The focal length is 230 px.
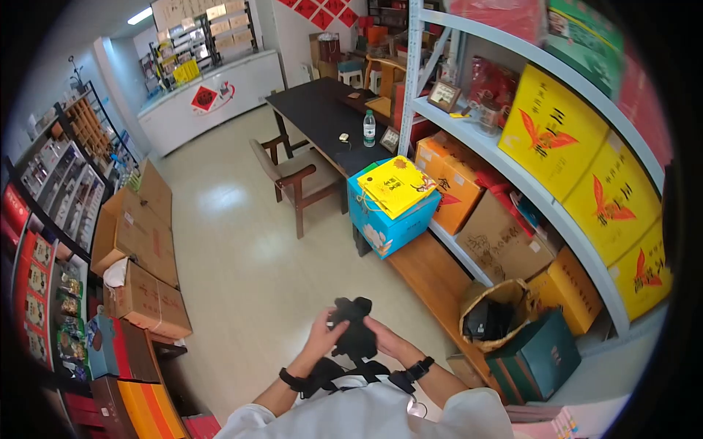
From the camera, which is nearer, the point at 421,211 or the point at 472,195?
the point at 472,195

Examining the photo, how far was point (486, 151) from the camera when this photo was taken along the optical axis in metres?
0.65

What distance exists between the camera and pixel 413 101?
0.83 metres

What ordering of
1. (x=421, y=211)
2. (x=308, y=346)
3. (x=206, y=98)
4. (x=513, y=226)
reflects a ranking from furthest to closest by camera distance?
(x=206, y=98)
(x=421, y=211)
(x=513, y=226)
(x=308, y=346)

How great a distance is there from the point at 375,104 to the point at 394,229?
3.209 feet

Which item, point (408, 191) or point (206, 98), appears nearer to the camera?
point (408, 191)

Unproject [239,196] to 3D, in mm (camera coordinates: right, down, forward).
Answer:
(-985, -216, 2136)

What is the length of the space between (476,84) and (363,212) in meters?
0.82

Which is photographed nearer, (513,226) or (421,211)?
(513,226)

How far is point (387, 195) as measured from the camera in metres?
0.90

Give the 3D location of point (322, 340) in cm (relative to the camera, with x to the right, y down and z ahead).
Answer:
(-2.9, 25.7, 41.9)

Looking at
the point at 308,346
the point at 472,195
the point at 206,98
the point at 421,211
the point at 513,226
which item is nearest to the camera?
the point at 308,346

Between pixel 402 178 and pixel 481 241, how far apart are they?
18.87 inches

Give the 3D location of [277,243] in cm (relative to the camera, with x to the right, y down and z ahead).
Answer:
(-46.7, 20.6, 172.1)

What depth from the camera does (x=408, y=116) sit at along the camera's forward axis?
901 mm

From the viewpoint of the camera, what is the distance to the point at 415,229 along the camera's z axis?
1.06m

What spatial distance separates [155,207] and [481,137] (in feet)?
7.90

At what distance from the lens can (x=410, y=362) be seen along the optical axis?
0.41 meters

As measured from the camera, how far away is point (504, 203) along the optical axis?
2.251 feet

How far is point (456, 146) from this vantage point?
937 millimetres

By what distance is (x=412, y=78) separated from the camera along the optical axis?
0.75 m

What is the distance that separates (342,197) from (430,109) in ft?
3.58

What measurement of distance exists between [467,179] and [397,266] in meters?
0.60
